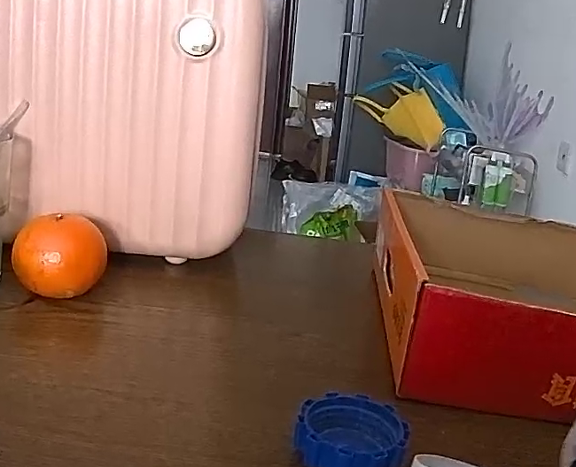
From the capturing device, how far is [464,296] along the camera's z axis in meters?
0.332

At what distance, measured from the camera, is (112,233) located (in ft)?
1.565

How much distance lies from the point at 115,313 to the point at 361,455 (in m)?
0.204

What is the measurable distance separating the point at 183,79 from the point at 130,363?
0.202m

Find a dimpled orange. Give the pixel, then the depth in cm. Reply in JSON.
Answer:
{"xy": [59, 256], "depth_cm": 40.1}

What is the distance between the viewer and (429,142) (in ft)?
8.282

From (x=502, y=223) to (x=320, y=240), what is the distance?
0.543 ft

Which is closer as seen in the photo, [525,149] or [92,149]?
[92,149]

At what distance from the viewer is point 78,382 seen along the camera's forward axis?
32.5cm

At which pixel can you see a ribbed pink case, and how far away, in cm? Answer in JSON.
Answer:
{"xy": [69, 86], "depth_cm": 43.9}

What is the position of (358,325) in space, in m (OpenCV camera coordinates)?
(0.048, 0.061, 0.443)

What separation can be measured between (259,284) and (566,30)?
1788 millimetres

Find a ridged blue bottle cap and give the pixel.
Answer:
[347, 435]

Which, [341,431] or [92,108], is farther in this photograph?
[92,108]

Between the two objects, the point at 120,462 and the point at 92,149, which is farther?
the point at 92,149

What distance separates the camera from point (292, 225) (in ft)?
8.952

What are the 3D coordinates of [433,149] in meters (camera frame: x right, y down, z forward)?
(0.525, -0.308, 2.335)

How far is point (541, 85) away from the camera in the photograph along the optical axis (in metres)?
2.055

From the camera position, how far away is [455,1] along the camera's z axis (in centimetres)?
284.7

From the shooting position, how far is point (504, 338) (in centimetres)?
33.7
